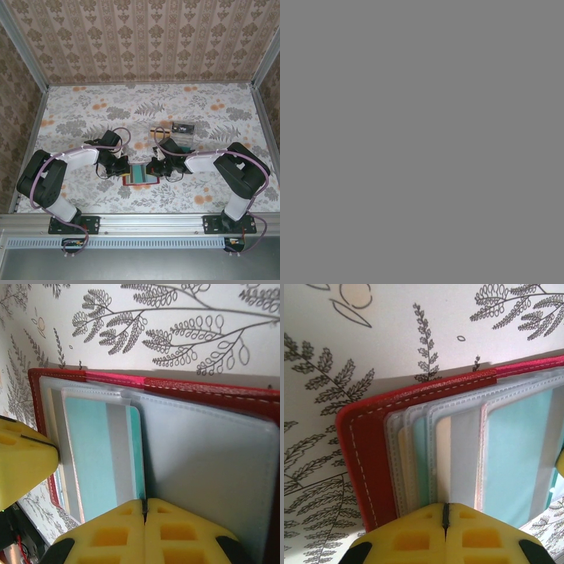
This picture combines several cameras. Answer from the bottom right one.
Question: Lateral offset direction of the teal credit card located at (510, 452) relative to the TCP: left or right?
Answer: Right

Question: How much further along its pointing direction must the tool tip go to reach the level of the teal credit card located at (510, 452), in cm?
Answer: 1.7 cm

